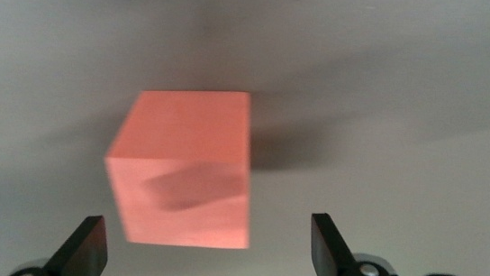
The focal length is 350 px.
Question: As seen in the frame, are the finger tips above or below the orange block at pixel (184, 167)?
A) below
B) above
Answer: A

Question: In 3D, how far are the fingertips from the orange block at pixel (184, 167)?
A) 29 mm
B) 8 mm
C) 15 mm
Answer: A

